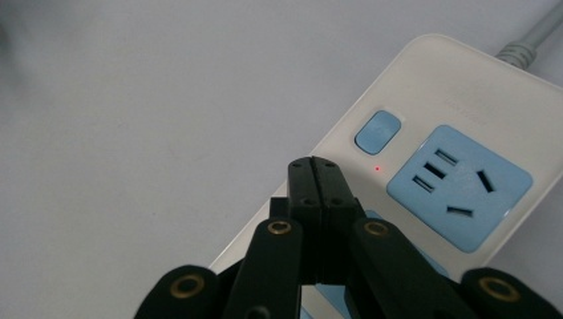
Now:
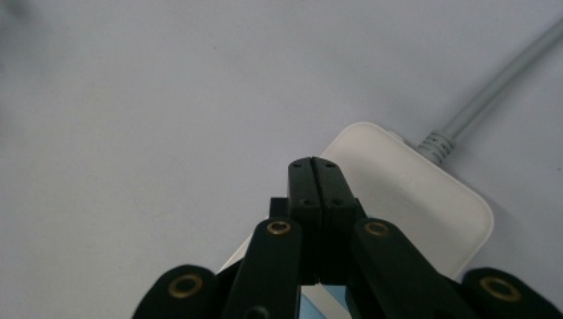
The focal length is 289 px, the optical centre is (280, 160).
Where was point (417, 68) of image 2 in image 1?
out of view
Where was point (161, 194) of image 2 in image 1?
[197, 137]
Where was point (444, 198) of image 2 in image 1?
[534, 101]
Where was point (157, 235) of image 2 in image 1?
[193, 179]
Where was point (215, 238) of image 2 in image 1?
[258, 177]
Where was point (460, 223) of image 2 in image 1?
[557, 125]
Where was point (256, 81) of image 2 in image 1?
[299, 20]
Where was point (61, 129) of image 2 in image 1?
[90, 82]
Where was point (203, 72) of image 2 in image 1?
[241, 16]
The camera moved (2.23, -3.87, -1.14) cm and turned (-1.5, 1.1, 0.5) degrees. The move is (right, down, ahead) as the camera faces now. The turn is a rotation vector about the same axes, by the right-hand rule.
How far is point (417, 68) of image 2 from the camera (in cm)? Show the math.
Same point in image 1: out of view, so can't triangulate
Depth ≈ 15.3 cm
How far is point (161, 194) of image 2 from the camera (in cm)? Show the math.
Same point in image 1: (197, 137)
Lens distortion: small
With the camera's turn undone = (197, 137) rotated by (1.5, -1.1, -0.5) degrees = (191, 130)
Shift in y = 130 - 194 = -64 px
Pixels from centre = 130 - 160 = -30 px
Depth = (focal length × move down - pixels from centre × move ahead) / shift = (289 × (-3.87) - (-30) × (-1.14)) / (-64) = (-1118.43 - 34.2) / (-64) = -1152.63 / (-64) = 18.0 cm
